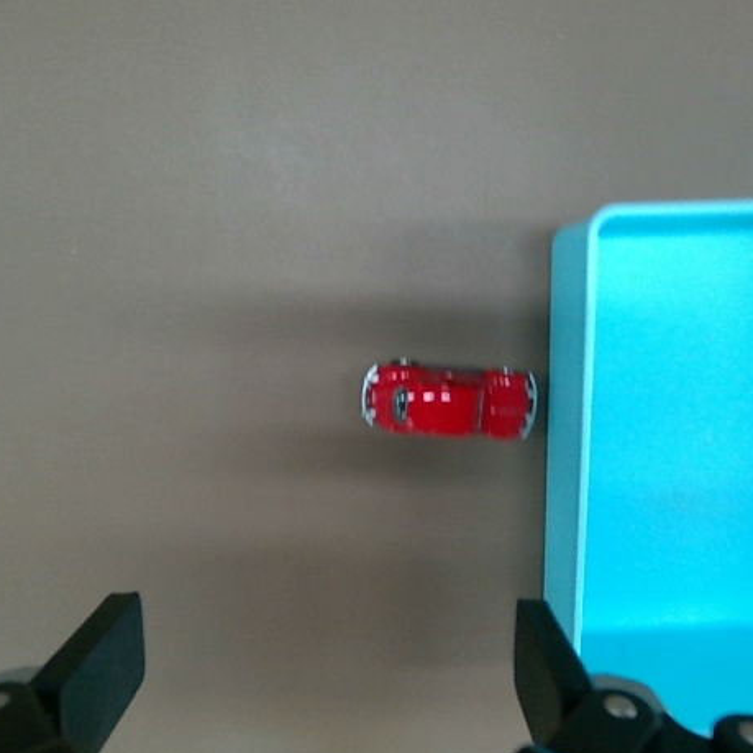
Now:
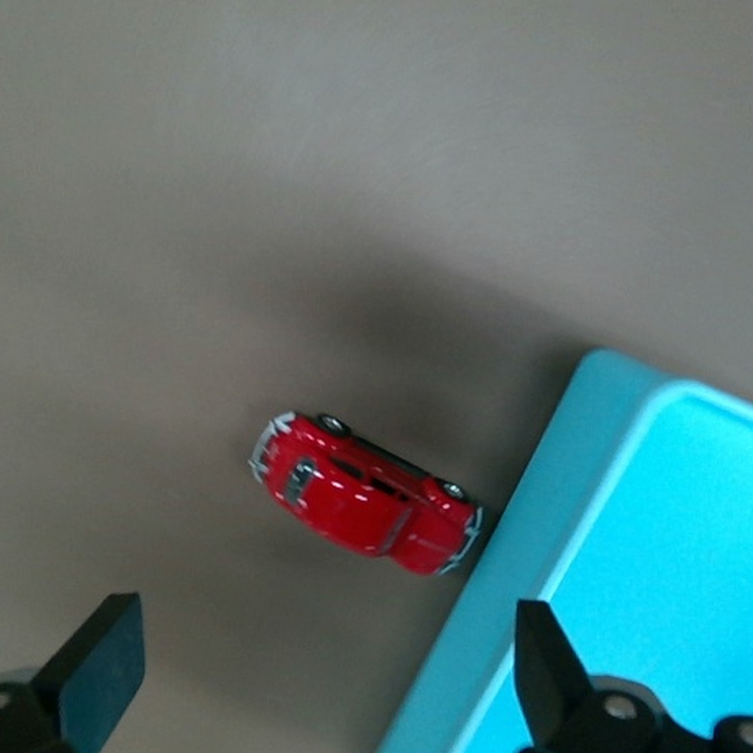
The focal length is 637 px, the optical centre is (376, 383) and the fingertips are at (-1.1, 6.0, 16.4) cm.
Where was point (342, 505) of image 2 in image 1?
[436, 410]
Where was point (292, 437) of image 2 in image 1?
[382, 381]
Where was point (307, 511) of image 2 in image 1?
[414, 425]
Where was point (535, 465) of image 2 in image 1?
[553, 331]
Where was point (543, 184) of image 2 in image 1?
[471, 139]
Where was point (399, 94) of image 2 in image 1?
[352, 125]
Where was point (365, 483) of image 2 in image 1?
[444, 389]
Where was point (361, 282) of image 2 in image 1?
[380, 260]
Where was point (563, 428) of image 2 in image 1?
[559, 296]
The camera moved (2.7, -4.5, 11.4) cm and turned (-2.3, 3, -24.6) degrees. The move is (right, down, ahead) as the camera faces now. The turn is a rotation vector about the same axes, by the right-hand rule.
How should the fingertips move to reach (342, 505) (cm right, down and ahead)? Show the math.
In image 1: (436, 410)
Lens distortion: small
Without the rotation = (436, 410) rotated by (2.3, -3, 24.6) degrees = (392, 401)
Disparity in y = 401 - 505 = -104 px
Pixels from centre = 401 - 383 = 18 px
Depth = (focal length * move down - pixels from centre * move ahead) / disparity = (637 * (-4.5) - 18 * 11.4) / (-104) = (-2866.5 - 205.2) / (-104) = -3071.7 / (-104) = 29.5 cm
Right of the camera = (x - centre x) * depth / focal length = (342 - 376) * 29.5 / 637 = -1.6 cm
Down from the camera = (y - centre y) * depth / focal length = (505 - 383) * 29.5 / 637 = 5.6 cm
Offset = (right, down, depth) - fingertips = (-1.6, 5.6, 29.5) - (-1.1, 6.0, 16.4) = (-0.5, -0.4, 13.1) cm
Between the fingers? no
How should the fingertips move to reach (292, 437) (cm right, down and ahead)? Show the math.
In image 1: (382, 381)
Lens distortion: small
Without the rotation = (382, 381) rotated by (2.3, -3, 24.6) degrees = (355, 352)
Disparity in y = 352 - 437 = -85 px
Pixels from centre = 352 - 383 = -31 px
Depth = (focal length * move down - pixels from centre * move ahead) / disparity = (637 * (-4.5) - (-31) * 11.4) / (-85) = (-2866.5 - (-353.4)) / (-85) = -2513.1 / (-85) = 29.6 cm
Right of the camera = (x - centre x) * depth / focal length = (292 - 376) * 29.6 / 637 = -3.9 cm
Down from the camera = (y - centre y) * depth / focal length = (437 - 383) * 29.6 / 637 = 2.5 cm
Offset = (right, down, depth) - fingertips = (-3.9, 2.5, 29.6) - (-1.1, 6.0, 16.4) = (-2.8, -3.5, 13.2) cm
Between the fingers? no
